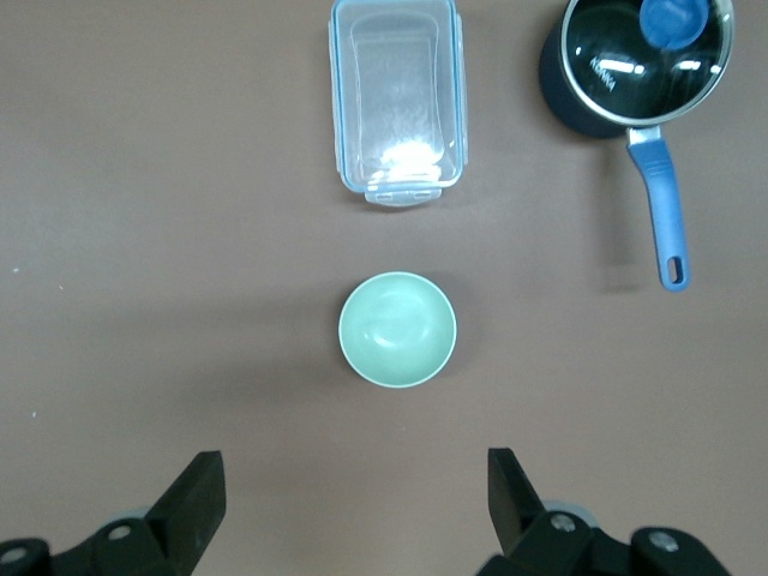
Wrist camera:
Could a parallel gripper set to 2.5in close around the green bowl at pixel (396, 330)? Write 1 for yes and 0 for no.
0
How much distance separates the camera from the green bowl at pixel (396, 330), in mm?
573mm
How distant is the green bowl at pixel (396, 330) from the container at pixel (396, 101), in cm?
26.8cm
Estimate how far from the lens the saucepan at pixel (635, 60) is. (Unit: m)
0.486m
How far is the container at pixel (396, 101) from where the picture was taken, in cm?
52.3cm
